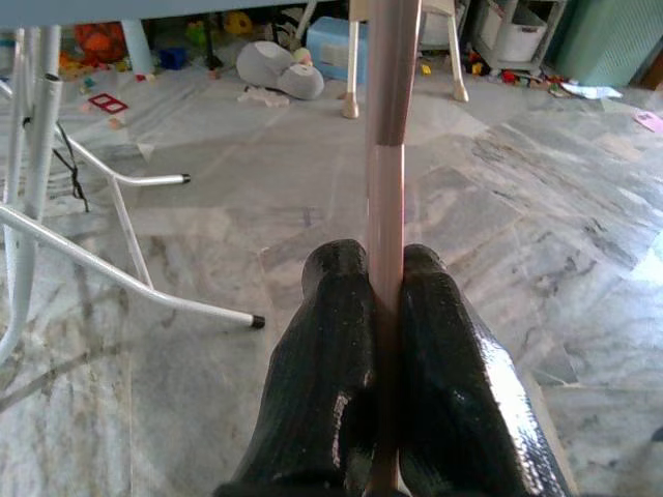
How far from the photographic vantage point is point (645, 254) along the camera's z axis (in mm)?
1213

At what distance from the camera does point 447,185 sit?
134.8cm

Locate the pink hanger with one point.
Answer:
[386,207]

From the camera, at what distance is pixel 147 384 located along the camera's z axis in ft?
2.79

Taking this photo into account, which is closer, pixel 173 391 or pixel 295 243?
pixel 173 391

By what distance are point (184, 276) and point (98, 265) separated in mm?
314

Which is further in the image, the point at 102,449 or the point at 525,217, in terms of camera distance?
the point at 525,217

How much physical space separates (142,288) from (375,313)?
2.712 ft

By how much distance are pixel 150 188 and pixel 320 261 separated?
4.219ft

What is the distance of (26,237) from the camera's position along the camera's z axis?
651 mm

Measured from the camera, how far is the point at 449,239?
1182 millimetres

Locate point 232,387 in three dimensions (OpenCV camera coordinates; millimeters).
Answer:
(-198, 289, 856)

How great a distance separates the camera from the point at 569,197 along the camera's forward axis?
1367 millimetres

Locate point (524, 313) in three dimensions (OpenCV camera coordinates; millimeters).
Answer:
(479, 165, 1030)

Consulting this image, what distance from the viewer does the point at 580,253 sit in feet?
3.92

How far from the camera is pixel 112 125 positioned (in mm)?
1455

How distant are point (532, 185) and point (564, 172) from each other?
0.17 m

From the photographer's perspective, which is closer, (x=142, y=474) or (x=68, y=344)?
(x=142, y=474)
